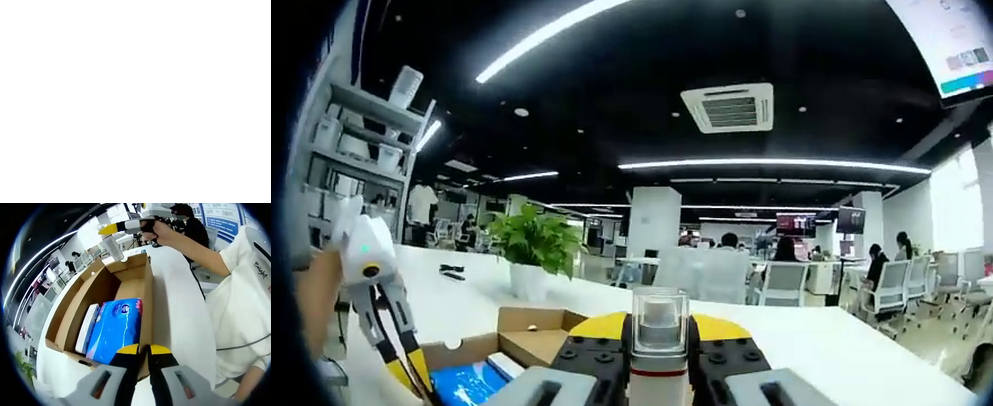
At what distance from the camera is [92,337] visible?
0.481 ft

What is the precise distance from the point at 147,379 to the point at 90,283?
28.4 cm

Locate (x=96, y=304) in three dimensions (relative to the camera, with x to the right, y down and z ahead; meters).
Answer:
(-0.106, -0.004, 0.189)

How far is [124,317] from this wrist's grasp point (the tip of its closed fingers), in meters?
0.050

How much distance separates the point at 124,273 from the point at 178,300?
0.200 m

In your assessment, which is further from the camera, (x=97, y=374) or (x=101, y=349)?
(x=101, y=349)

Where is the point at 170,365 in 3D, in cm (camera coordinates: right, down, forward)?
(2.4, 5.0, 6.1)

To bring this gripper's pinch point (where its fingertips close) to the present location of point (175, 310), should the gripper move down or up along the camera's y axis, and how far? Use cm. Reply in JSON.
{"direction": "up", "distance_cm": 4.0}

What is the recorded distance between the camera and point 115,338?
132 mm

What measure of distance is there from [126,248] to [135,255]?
2594 millimetres

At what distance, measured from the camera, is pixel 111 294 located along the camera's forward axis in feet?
0.949

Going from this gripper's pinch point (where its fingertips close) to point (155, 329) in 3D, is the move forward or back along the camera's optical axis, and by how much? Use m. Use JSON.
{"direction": "forward", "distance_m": 0.065}

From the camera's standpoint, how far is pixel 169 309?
21.0 cm

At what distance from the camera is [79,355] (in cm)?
11.7

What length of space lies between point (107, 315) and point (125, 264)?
0.183 m

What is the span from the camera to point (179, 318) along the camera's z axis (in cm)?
18.7

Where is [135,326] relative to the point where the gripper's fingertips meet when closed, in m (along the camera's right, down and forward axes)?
(-0.009, -0.017, 0.020)

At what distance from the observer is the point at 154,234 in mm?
193

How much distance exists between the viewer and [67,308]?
247 millimetres

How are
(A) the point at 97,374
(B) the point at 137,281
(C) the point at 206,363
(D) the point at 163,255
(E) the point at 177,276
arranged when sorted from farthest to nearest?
(D) the point at 163,255
(B) the point at 137,281
(E) the point at 177,276
(C) the point at 206,363
(A) the point at 97,374

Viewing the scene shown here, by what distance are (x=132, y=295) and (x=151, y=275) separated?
0.274 feet

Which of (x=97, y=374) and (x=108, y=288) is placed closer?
(x=97, y=374)

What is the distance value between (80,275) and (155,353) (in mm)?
413

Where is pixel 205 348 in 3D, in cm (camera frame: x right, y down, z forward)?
(12.6, 8.6, 12.8)

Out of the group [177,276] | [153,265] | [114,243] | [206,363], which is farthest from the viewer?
[153,265]

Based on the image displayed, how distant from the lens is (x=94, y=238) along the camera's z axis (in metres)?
3.169

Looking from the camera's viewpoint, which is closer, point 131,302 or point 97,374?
point 97,374
